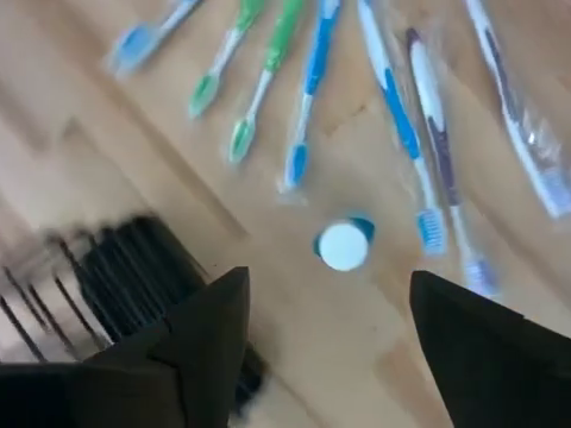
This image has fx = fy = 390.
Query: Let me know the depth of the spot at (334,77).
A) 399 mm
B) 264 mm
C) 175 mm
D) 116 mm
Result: B)
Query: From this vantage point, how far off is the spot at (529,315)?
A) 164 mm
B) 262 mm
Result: B)
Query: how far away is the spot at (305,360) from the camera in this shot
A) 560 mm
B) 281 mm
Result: B)
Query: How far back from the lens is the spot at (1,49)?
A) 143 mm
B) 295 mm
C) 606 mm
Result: B)
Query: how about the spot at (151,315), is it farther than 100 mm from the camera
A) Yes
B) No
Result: A)
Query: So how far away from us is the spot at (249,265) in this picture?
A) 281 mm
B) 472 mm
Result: A)
